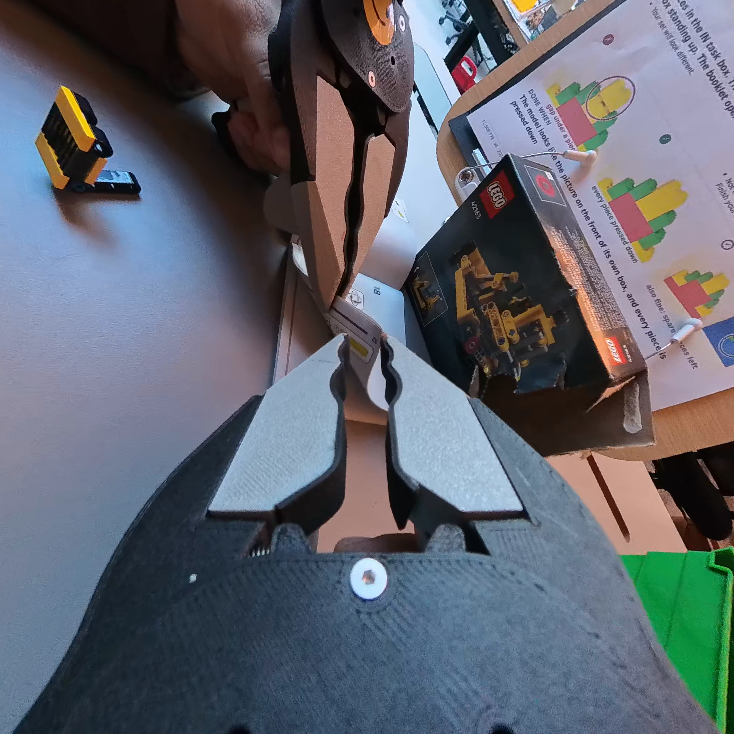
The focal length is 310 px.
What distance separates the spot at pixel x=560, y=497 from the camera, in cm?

The depth is 6.7cm.

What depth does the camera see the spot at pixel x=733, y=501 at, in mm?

I'd estimate 1692mm.

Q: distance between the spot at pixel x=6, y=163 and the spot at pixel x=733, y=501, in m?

Around 2.798m, point to point.

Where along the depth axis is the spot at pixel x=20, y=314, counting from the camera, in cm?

Around 12.6cm.

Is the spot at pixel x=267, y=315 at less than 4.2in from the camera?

no

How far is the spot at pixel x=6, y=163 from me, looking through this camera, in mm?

About 140mm.

